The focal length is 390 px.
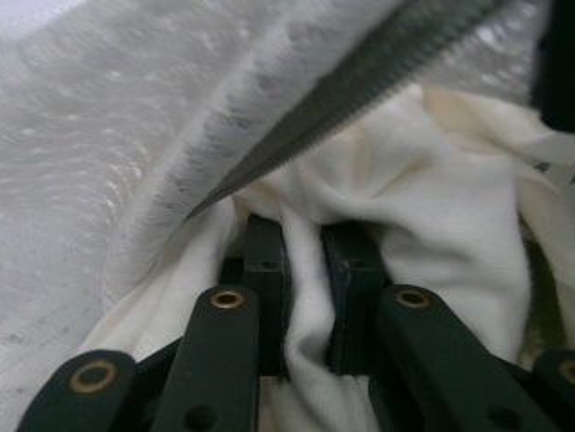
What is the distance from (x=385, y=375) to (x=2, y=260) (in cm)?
14.8

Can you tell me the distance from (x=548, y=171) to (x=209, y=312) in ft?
0.29

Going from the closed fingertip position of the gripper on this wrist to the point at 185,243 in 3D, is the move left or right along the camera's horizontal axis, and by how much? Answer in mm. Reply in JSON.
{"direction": "left", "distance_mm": 25}

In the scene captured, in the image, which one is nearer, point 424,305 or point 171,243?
point 424,305

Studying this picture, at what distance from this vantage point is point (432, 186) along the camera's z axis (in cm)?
8.7

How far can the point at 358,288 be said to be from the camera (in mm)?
76

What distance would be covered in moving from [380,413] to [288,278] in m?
0.03

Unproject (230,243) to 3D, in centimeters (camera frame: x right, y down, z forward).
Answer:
(-1.4, 0.7, 9.5)

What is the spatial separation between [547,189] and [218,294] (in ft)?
0.26

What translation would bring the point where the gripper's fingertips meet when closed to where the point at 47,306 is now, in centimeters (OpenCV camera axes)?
(-8.5, 2.5, 1.7)

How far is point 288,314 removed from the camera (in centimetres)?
8.2

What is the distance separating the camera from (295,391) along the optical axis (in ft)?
0.26

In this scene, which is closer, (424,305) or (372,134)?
(424,305)

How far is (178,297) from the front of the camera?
8.3cm

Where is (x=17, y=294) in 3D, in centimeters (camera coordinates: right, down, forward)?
(-10.3, 3.0, 14.1)

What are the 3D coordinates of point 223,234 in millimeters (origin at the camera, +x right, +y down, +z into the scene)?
(-16, 5, 94)

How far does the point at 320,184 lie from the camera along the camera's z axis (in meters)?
0.09

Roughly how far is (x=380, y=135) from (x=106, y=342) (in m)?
0.08

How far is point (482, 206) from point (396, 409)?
45mm

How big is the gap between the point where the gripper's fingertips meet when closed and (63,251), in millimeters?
86

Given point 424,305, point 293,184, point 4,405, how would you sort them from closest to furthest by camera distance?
point 424,305 < point 293,184 < point 4,405

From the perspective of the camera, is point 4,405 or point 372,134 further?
point 4,405

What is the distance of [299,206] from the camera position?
0.306 ft

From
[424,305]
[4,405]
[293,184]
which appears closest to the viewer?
[424,305]

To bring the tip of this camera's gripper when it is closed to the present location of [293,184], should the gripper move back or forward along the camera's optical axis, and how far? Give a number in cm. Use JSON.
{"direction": "back", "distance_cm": 2.2}

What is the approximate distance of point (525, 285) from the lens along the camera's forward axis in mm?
81

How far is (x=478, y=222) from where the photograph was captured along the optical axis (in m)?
0.08
